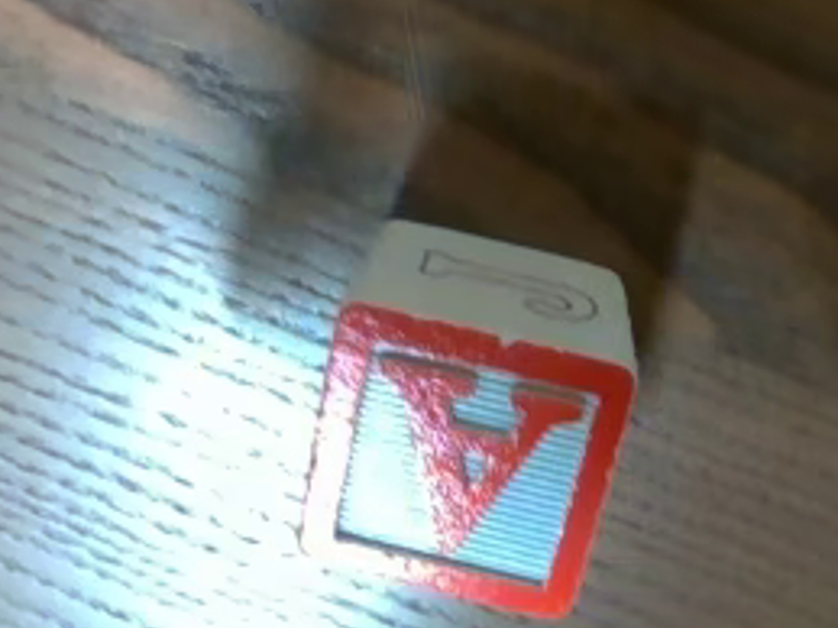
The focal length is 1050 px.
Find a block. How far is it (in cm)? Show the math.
Pixel: (480, 370)
Edge pixels: (328, 382), (617, 454)
Size in the image = √((617 − 328)² + (454 − 382)²) = 298 px
Physical size ≈ 2.9 cm
Distance from the camera = focal length × physical size ÷ size in the image = 1050 × 2.9 ÷ 298 = 10.2 cm
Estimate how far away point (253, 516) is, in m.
0.14
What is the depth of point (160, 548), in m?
0.15
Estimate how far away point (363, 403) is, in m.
0.10
